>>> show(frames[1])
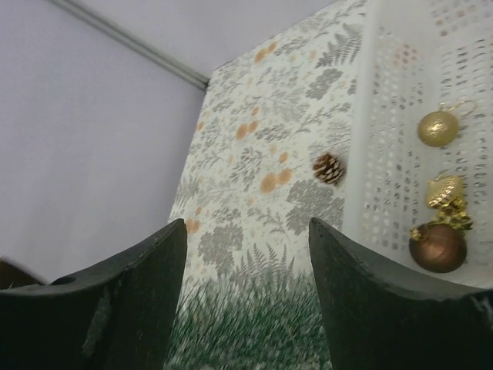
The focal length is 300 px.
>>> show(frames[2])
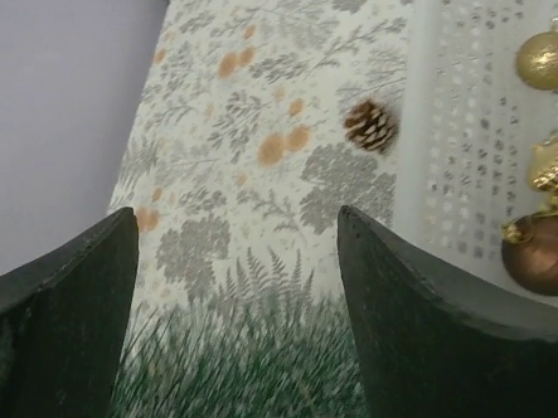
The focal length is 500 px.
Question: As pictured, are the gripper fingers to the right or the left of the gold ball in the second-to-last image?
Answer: left

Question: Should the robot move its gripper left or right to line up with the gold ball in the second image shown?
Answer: right

